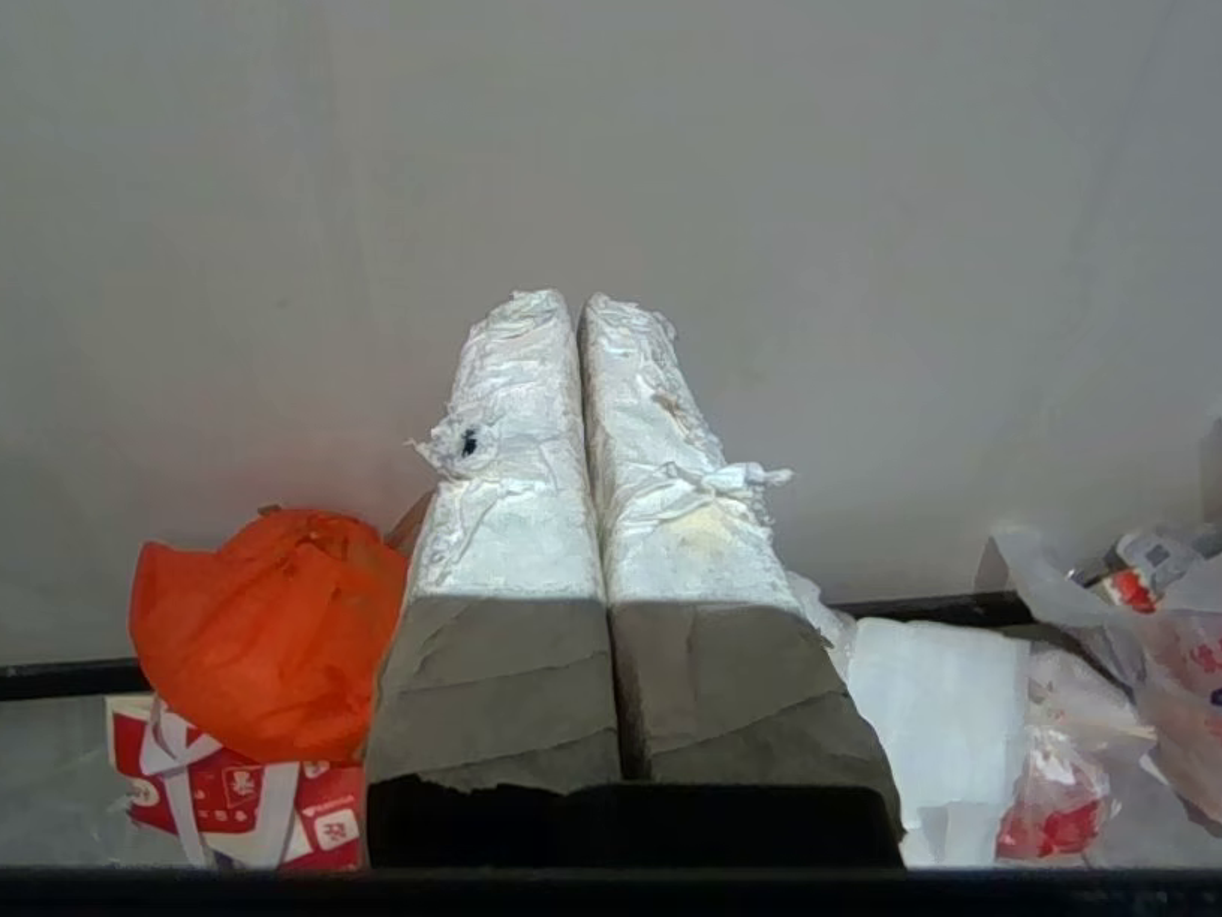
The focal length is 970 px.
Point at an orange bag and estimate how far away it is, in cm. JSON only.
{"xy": [262, 619], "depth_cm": 69.1}
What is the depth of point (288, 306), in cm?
69.6
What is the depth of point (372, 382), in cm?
74.7
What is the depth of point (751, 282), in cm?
69.8
